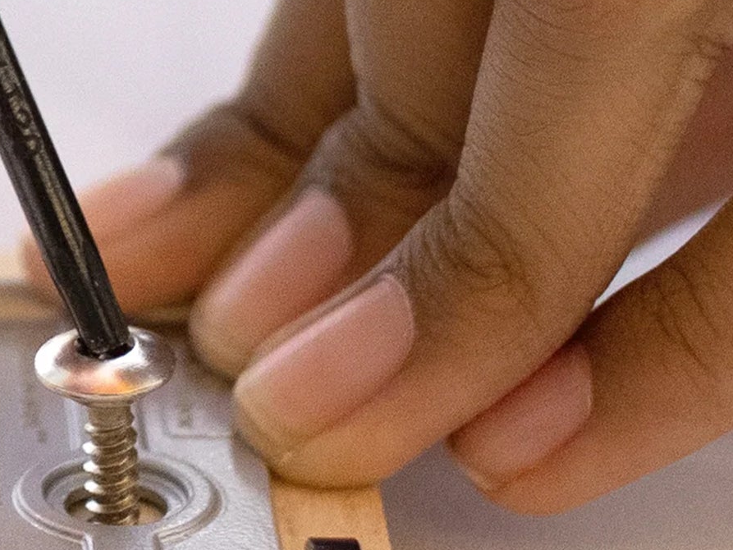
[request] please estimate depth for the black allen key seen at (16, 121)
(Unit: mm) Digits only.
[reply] 234
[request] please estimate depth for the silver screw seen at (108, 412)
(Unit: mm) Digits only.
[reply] 233
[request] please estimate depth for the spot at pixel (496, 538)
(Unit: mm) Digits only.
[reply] 248
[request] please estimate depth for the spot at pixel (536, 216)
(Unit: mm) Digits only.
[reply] 235
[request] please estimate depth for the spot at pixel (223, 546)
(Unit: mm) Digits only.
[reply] 230
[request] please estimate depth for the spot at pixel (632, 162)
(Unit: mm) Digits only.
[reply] 232
